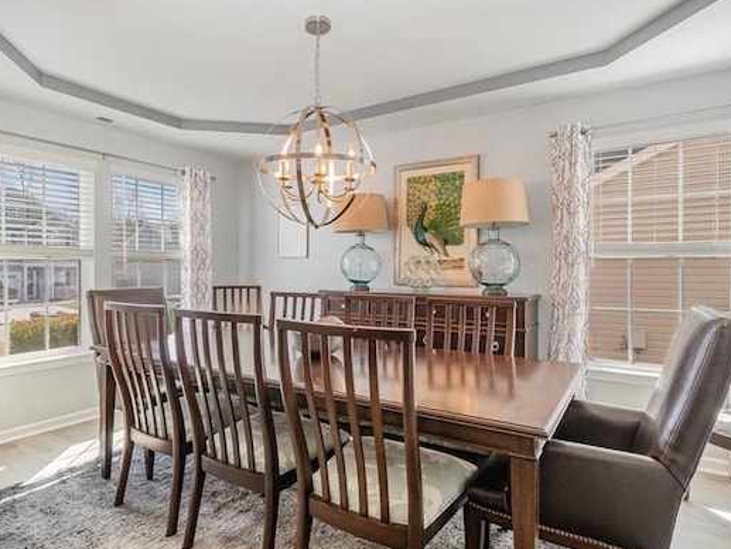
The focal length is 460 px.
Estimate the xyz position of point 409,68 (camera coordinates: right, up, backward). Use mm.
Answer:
(277, 1330, -2989)

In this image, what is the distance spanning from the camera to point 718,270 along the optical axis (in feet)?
9.91

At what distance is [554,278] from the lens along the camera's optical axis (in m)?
3.30

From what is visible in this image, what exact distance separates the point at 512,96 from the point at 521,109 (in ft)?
0.93

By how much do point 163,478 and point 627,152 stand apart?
3.63m

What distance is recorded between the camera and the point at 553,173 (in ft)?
10.9

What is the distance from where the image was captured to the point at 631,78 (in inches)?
119

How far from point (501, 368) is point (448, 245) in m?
1.80

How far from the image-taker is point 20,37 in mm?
2381

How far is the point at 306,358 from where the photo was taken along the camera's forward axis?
4.68 feet

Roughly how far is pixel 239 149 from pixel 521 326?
10.3 ft

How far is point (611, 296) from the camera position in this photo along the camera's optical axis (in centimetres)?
333

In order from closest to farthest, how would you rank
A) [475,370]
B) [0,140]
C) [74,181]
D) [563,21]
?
[475,370]
[563,21]
[0,140]
[74,181]

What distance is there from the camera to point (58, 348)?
3.53 meters

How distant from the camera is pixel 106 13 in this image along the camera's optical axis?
7.20 ft

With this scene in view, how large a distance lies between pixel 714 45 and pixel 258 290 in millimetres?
3547

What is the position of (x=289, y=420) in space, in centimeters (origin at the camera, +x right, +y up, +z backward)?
(-27, -50, -157)

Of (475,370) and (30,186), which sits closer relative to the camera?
(475,370)

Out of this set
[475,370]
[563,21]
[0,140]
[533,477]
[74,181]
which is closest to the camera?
[533,477]

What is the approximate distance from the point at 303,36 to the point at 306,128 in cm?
154

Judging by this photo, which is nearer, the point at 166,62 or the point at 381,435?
the point at 381,435

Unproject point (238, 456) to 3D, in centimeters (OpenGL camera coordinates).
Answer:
(-52, -74, -184)

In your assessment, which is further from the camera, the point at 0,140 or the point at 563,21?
the point at 0,140
